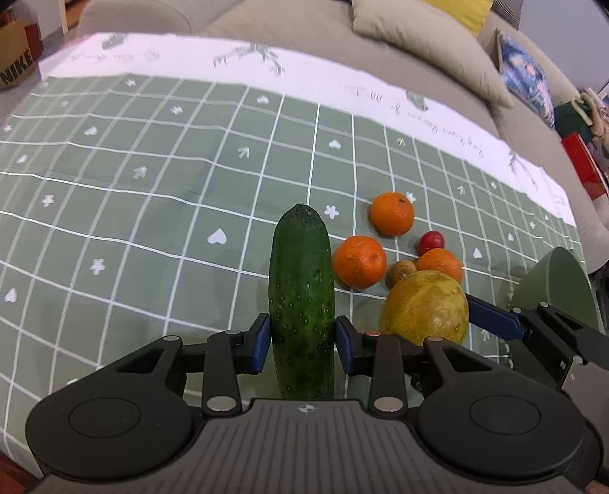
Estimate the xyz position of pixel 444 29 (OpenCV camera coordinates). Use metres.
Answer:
(0.351, -0.569, 0.485)

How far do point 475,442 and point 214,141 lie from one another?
0.998 ft

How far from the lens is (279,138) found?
11.49 inches

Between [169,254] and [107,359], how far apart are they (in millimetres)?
99

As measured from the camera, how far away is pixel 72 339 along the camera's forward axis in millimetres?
157

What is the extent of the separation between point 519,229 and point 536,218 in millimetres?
102

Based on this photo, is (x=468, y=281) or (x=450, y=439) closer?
(x=450, y=439)

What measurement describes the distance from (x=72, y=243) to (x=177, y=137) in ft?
0.496

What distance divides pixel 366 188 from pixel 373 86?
0.789 feet

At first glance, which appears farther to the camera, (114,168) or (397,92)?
(397,92)

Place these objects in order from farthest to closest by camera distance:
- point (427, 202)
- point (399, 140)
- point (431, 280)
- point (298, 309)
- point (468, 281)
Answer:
point (399, 140), point (427, 202), point (468, 281), point (431, 280), point (298, 309)

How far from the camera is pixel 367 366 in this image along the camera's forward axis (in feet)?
0.324

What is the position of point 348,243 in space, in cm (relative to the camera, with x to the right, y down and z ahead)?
(3.4, -0.9, 22.6)

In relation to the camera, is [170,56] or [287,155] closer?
[287,155]

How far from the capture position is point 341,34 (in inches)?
18.48

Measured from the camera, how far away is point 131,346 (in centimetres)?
17.3

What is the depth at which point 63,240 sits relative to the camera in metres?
0.183

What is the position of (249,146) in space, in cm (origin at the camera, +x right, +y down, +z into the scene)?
(-5.8, -11.1, 27.6)

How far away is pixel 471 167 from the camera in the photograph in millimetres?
387

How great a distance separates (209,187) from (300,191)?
0.282 feet

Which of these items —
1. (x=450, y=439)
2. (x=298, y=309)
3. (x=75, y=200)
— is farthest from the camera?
(x=75, y=200)

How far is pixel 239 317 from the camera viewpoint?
20.7cm

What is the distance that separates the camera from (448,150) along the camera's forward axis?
1.260 ft
